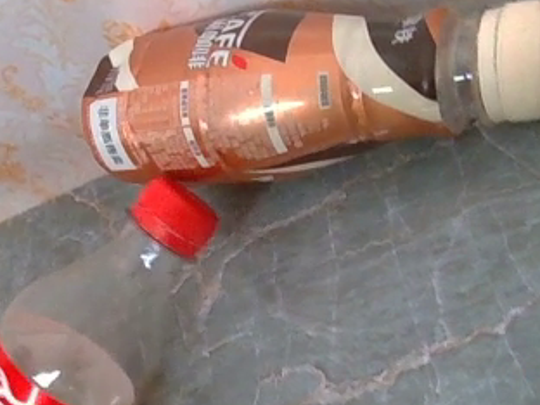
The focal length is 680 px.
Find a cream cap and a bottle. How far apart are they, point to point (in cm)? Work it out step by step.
Cream cap: pixel (521, 35), depth ~ 17.7 cm
Bottle: pixel (248, 96), depth ~ 21.3 cm
Gap in the image plane ~ 7.2 cm
Depth gap = 21.3 - 17.7 = 3.6 cm
Total distance = sqrt(gap in the image plane**2 + depth gap**2) = sqrt(7.2**2 + 3.6**2) = 8.0 cm
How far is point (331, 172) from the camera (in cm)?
25.0
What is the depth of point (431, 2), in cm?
23.9
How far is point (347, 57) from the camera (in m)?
0.20
